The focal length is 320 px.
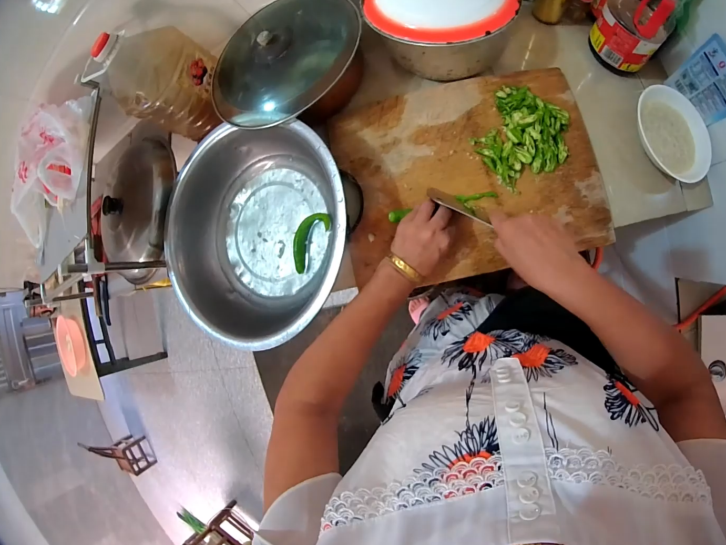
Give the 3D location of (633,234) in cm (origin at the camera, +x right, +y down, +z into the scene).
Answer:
(71.0, -10.0, 62.8)

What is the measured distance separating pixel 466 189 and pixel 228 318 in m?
0.43

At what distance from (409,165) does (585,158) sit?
265 mm

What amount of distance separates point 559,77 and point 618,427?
48.9cm

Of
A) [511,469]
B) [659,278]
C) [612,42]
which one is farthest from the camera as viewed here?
[659,278]

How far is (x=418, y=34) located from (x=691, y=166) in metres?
0.48

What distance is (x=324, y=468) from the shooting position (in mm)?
259

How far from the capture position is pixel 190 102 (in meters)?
0.43

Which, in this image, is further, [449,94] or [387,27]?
[449,94]

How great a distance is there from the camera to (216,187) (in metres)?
0.52

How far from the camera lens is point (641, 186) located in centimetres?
35.3

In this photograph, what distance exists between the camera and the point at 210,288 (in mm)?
516

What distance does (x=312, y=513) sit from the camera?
0.20 metres

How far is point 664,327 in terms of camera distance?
0.654ft

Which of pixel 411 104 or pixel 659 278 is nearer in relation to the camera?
pixel 411 104

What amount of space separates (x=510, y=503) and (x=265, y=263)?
1.593ft

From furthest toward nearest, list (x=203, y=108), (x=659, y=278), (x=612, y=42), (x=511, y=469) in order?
(x=659, y=278)
(x=203, y=108)
(x=612, y=42)
(x=511, y=469)

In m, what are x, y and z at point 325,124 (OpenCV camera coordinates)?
(-0.066, -0.234, 0.477)

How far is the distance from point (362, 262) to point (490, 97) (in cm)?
31.7

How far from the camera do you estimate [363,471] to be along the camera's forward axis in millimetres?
222

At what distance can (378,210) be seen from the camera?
46.3 cm

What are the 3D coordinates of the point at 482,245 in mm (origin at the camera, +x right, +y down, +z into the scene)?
(165, -37, 423)
